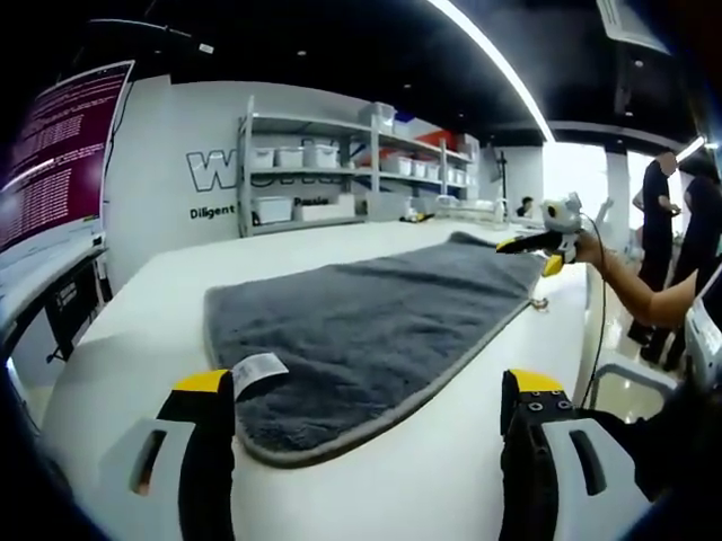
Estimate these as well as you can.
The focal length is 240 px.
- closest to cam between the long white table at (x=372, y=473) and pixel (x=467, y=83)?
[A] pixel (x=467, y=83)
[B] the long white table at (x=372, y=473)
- B
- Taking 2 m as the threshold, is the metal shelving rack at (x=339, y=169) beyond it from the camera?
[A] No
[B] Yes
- B
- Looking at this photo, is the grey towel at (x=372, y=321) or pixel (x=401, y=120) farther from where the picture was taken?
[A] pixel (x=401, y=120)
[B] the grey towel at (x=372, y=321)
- A
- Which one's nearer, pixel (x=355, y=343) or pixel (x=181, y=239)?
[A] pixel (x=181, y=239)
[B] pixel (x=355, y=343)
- B
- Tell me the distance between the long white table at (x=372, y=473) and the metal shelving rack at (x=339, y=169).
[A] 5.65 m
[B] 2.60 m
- B
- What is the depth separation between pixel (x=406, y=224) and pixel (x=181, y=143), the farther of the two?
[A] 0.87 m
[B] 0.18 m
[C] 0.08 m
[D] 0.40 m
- D
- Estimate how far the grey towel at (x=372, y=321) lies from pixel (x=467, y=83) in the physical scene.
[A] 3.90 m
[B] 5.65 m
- A
